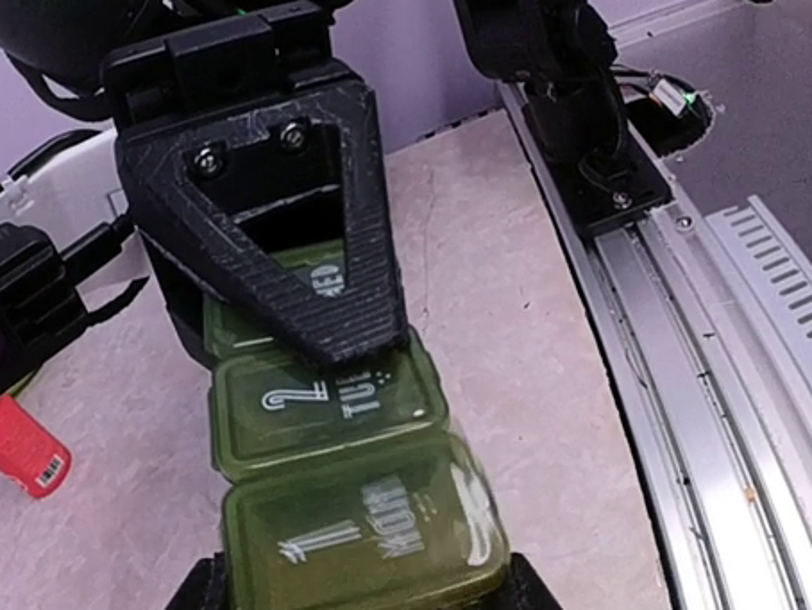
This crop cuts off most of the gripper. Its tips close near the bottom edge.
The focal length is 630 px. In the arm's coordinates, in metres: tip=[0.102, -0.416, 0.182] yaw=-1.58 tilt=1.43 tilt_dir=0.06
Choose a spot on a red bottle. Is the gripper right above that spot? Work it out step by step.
Red bottle: pixel (4, 433)
Where the gripper would land: (358, 585)
Error right in the image ~ -0.347 m
Error up in the image ~ 0.228 m
Image right, in the arm's axes = (cos(yaw), sin(yaw)) = (cos(-1.58), sin(-1.58)) = (-0.009, -1.000)
Image up, in the arm's axes = (-sin(yaw), cos(yaw)) = (1.000, -0.009)
Move = error right * image right + error up * image up = -0.347 * (-0.009, -1.000) + 0.228 * (1.000, -0.009) = (0.231, 0.345) m
Goal = tip + move = (0.102, -0.416) + (0.231, 0.345) = (0.333, -0.071) m
Length of the move = sqrt(0.231**2 + 0.345**2) = 0.415 m
Lined up (within 0.02 m)? 0.415 >= 0.02, so no
